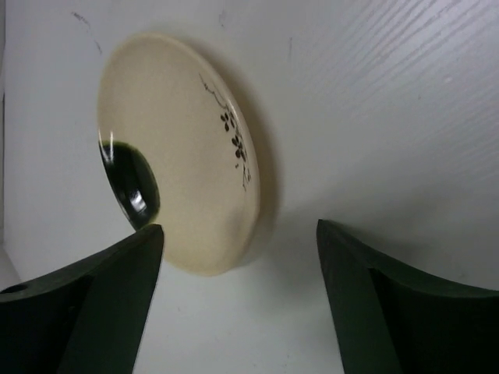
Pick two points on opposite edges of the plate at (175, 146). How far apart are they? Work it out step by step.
Real size ≈ 14.4 cm
Edge pixels: (138, 34), (218, 274)
Size in pixels = √((218 - 138)² + (274 - 34)²) = 253 px
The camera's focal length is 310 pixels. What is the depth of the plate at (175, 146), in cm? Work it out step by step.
Distance from the camera = focal length × real size / size in pixels = 310 × 14.4 / 253 = 17.6 cm
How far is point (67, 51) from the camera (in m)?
0.253
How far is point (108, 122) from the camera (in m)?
0.225
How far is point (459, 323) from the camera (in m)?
0.049
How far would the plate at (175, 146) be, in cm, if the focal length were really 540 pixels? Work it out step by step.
Distance from the camera = focal length × real size / size in pixels = 540 × 14.4 / 253 = 30.7 cm
